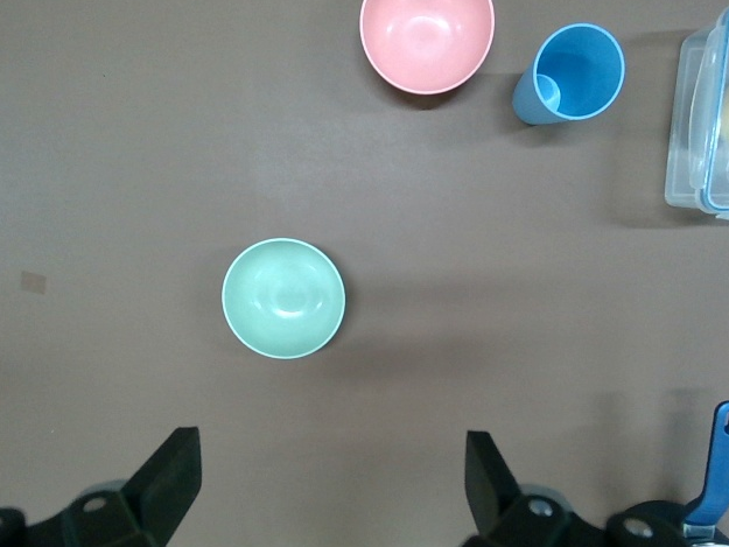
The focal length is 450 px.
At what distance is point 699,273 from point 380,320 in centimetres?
38.4

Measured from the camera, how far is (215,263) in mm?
541

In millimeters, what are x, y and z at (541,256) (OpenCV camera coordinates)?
(209, -21, 531)

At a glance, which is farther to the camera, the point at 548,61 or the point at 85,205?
the point at 85,205

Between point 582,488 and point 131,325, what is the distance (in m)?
0.609

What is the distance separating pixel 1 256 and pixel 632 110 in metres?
0.759

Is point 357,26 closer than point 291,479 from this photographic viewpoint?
Yes

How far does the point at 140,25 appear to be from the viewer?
500 mm

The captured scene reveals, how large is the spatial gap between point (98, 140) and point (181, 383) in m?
0.305

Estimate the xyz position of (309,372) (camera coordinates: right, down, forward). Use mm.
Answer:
(-68, 123, 560)

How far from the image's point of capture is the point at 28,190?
20.82 inches

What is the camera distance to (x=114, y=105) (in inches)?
20.20

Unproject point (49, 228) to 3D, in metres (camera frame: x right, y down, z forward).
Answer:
(-0.376, -0.054, 0.535)

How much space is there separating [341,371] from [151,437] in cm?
26.1

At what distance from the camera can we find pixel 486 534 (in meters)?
0.091

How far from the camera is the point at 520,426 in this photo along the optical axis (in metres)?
0.565

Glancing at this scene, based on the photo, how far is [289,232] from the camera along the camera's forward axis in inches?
21.05

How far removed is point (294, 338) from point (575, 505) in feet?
1.403

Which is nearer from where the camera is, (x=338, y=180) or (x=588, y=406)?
(x=338, y=180)

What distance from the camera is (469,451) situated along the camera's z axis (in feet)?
0.460

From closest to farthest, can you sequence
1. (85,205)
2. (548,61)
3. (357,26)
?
(548,61) → (357,26) → (85,205)

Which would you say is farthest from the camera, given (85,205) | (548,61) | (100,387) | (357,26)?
(100,387)

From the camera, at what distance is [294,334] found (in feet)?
1.746
